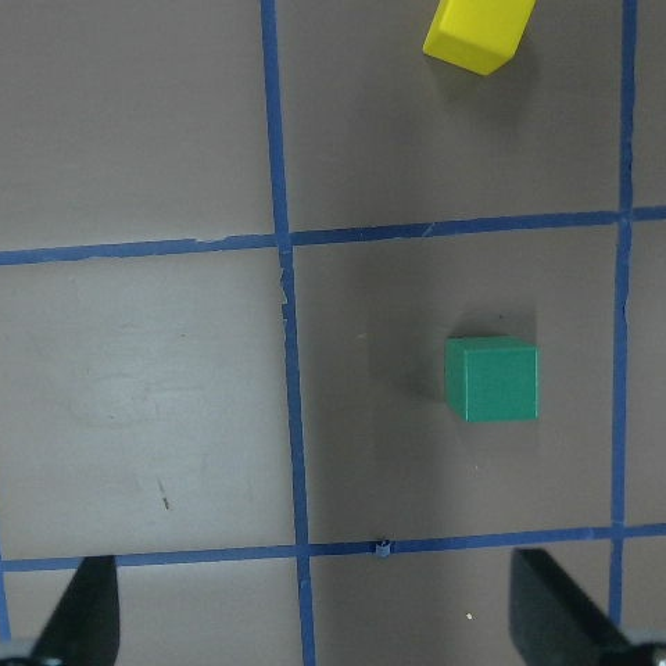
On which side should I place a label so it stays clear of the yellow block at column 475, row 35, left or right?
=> left
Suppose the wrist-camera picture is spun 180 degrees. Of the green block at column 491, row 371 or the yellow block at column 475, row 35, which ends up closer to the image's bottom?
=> the yellow block
